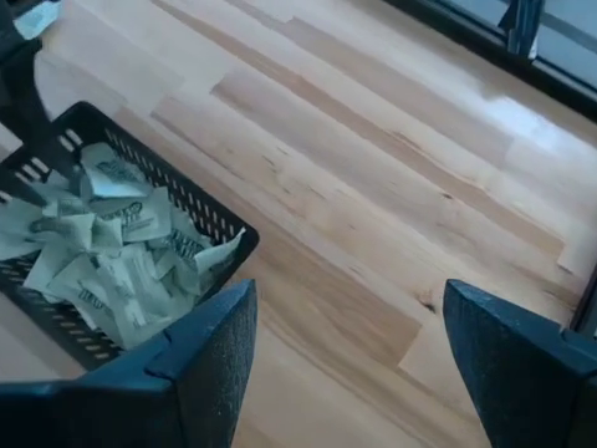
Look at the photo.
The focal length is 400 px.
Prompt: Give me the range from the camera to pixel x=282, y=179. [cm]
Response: About 31.4 centimetres.

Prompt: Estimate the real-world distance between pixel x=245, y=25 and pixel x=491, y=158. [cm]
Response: About 24.7 centimetres.

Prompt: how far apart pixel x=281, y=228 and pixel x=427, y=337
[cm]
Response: About 12.9 centimetres.

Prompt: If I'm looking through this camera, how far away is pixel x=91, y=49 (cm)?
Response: About 35.4 centimetres.

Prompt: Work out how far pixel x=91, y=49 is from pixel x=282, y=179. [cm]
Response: About 20.6 centimetres.

